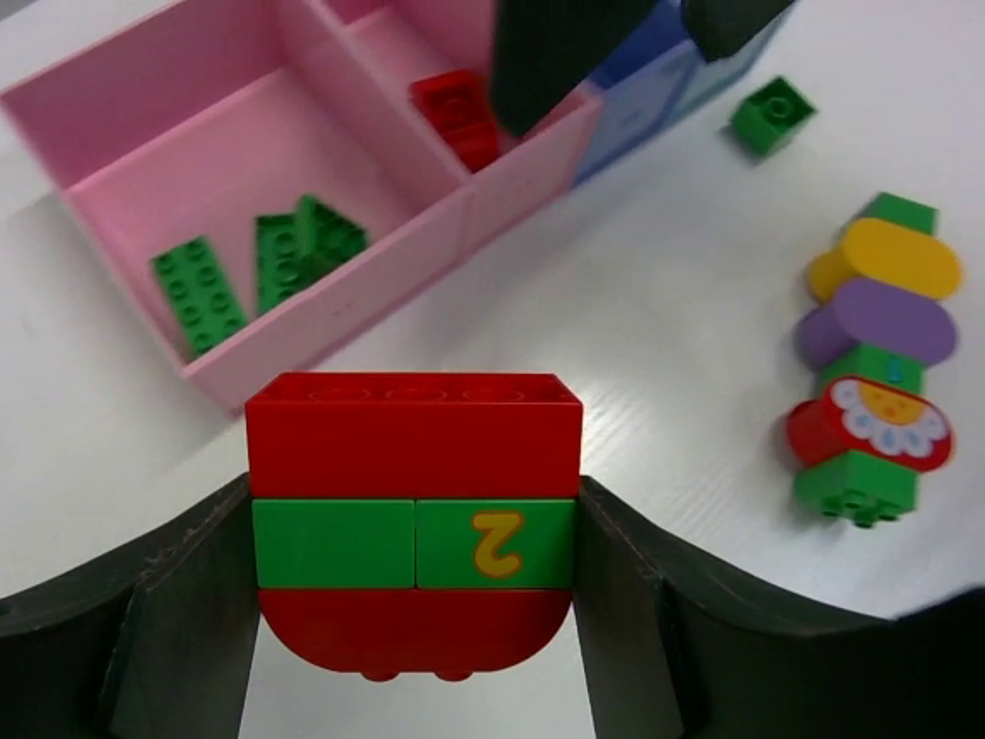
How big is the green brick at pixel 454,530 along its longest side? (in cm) Approximately 3.0 cm.
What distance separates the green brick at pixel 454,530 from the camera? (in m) Around 0.127 m.
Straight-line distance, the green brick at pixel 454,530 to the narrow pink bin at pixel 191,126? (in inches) Around 13.4 in.
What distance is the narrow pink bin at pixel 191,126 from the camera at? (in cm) Approximately 37.4 cm.
